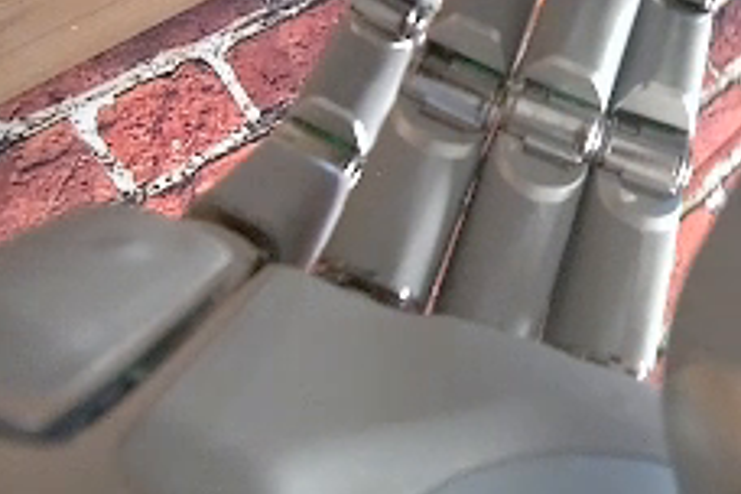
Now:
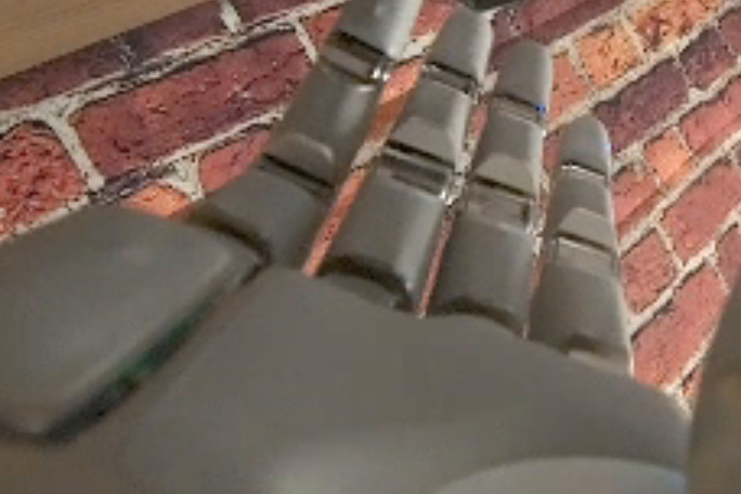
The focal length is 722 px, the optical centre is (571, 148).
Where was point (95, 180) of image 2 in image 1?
[252, 112]
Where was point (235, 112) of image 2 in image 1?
hidden
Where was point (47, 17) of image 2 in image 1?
out of view
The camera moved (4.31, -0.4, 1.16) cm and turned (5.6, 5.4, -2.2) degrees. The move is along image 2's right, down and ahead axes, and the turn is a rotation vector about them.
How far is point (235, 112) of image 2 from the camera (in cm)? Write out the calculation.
Same point in image 1: hidden, so can't triangulate
Depth ≈ 58.1 cm
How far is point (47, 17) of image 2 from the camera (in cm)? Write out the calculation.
Same point in image 1: out of view, so can't triangulate
Depth ≈ 45.5 cm
